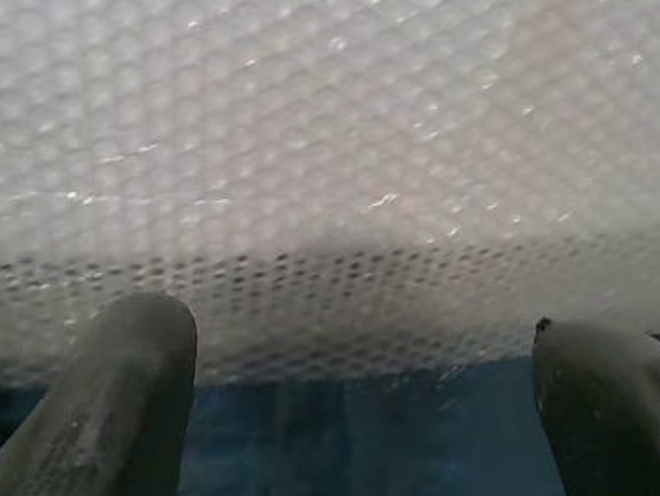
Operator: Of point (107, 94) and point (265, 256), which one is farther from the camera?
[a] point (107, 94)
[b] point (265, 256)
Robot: [b] point (265, 256)
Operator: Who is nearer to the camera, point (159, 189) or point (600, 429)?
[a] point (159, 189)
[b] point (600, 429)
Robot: [b] point (600, 429)
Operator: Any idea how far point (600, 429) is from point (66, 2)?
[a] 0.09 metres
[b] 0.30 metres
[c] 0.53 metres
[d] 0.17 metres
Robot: [d] 0.17 metres
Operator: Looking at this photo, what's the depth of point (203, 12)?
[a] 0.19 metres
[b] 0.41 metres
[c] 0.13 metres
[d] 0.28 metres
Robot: [a] 0.19 metres
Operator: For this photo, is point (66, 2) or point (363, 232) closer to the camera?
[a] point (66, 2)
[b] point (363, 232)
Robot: [a] point (66, 2)
